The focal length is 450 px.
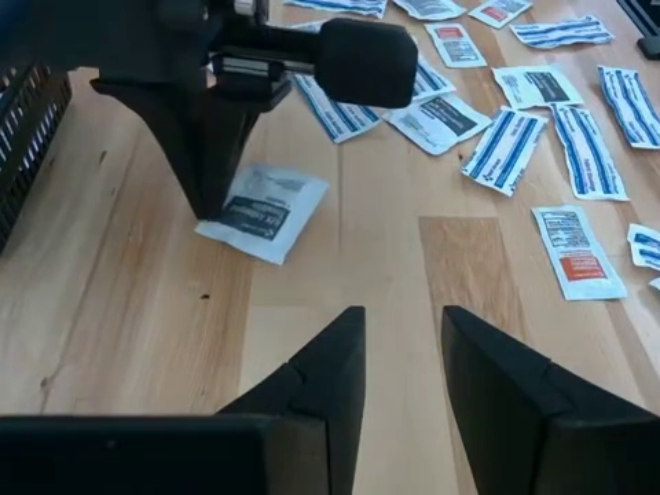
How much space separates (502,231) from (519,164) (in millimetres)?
58

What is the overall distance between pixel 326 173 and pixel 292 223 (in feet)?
0.14

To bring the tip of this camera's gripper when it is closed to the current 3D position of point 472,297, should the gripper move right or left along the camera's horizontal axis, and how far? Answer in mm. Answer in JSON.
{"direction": "right", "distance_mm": 52}

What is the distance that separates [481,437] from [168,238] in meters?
0.20

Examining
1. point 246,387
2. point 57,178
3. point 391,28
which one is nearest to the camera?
point 391,28

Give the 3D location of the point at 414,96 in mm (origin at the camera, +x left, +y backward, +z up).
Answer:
(-59, -304, 104)

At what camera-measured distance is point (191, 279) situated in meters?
0.22

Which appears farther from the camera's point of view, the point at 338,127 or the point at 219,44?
the point at 338,127

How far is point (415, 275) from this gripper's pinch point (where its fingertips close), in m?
0.12

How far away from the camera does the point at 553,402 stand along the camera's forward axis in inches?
2.32

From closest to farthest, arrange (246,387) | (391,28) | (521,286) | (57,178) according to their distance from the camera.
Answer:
1. (391,28)
2. (246,387)
3. (521,286)
4. (57,178)

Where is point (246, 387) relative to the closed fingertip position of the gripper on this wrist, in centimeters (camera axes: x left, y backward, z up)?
(5.4, -8.4, -3.9)

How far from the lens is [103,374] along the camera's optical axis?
0.20 meters

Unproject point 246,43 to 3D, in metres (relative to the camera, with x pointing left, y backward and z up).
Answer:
(0.033, -0.183, 0.082)

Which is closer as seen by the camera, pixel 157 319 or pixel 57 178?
pixel 157 319

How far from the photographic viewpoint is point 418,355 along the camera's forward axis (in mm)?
200

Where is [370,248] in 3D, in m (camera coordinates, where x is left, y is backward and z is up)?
(-0.022, -0.235, 0.000)

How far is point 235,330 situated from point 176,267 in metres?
0.05

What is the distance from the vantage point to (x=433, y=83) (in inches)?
12.38

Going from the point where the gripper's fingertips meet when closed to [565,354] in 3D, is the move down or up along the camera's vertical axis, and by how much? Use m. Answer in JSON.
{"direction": "down", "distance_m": 0.030}

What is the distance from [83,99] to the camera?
0.30 m

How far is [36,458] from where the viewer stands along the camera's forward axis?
0.123 feet

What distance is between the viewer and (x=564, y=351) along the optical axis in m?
0.20

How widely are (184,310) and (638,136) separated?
310 mm

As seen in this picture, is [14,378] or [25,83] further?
[25,83]

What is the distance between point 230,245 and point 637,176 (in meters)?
0.26

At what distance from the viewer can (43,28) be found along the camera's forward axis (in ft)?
0.44
